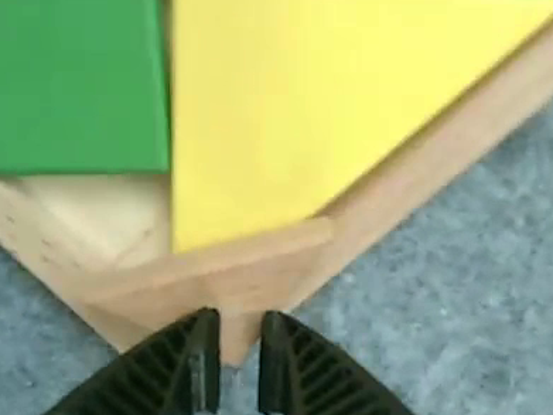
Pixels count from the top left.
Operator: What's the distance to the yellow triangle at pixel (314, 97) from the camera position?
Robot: The estimated depth of the yellow triangle at pixel (314, 97) from the camera is 0.114 m.
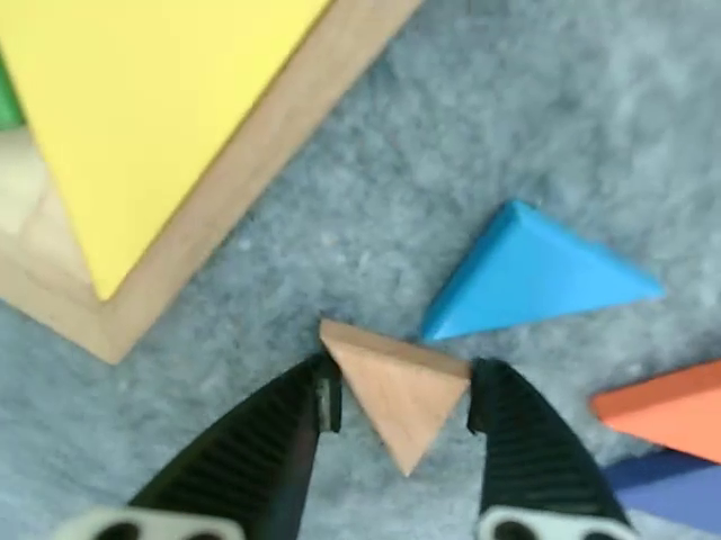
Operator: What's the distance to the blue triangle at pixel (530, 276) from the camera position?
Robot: The estimated depth of the blue triangle at pixel (530, 276) from the camera is 0.095 m.
